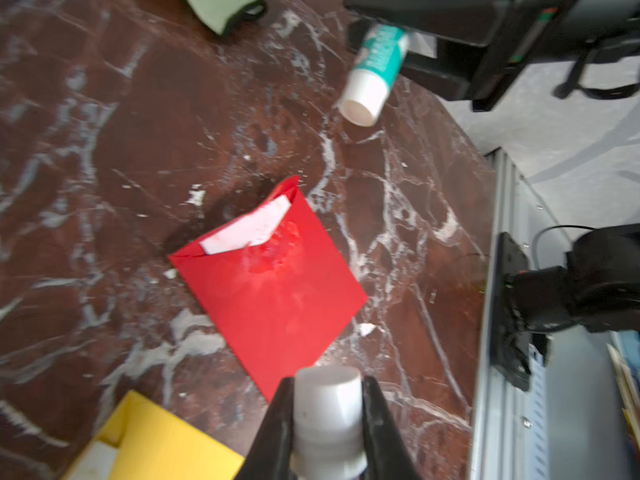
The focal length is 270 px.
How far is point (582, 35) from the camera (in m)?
0.133
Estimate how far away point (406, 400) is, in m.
0.226
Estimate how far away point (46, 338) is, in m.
0.124
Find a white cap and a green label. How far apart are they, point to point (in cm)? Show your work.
White cap: pixel (365, 94), depth: about 13.9 cm
Green label: pixel (378, 59), depth: about 14.0 cm
Difference in the image plane: about 1.9 cm
Depth difference = 14.0 - 13.9 = 0.1 cm
Distance = sqrt(difference in the image plane^2 + depth difference^2) = sqrt(1.9^2 + 0.1^2) = 1.9 cm
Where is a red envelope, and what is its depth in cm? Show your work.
Position in the image: (280, 292)
Opposite edges: (219, 329), (336, 248)
Span in pixels = sqrt((336 - 219)^2 + (329 - 248)^2) = 142 px
Physical span: about 10.7 cm
Depth = focal length * physical span / span in pixels = 270 * 10.7 / 142 = 20.3 cm
